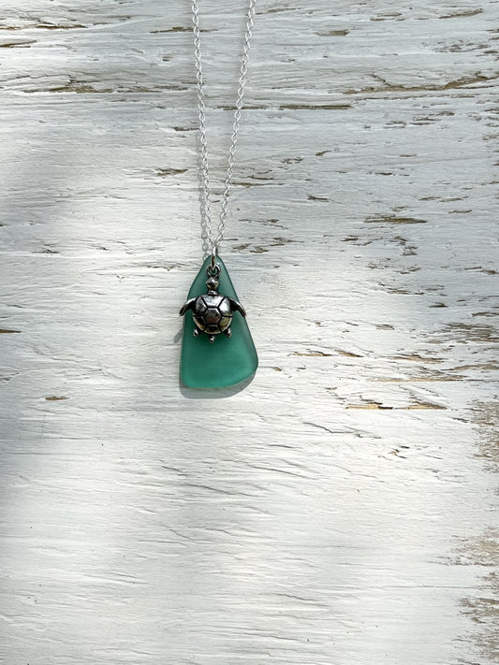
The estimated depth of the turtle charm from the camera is 24 cm.
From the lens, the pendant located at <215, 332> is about 24 cm away.
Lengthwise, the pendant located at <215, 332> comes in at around 3 cm.
